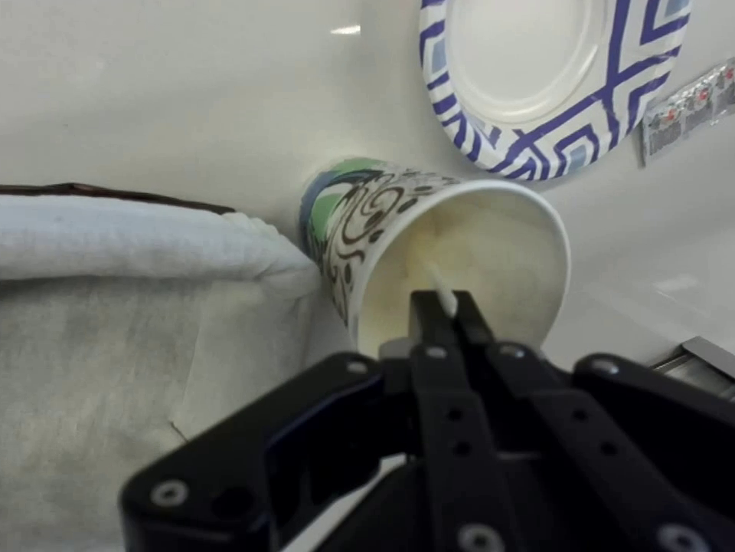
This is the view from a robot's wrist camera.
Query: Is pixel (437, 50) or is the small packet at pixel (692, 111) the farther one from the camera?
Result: the small packet at pixel (692, 111)
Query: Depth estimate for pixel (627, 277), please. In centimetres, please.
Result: 39.9 centimetres
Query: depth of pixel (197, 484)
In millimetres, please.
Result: 88 millimetres
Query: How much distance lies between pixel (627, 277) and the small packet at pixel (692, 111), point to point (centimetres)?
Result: 11.2 centimetres
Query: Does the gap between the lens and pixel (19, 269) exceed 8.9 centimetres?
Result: yes
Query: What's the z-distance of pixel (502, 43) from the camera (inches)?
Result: 11.3 inches
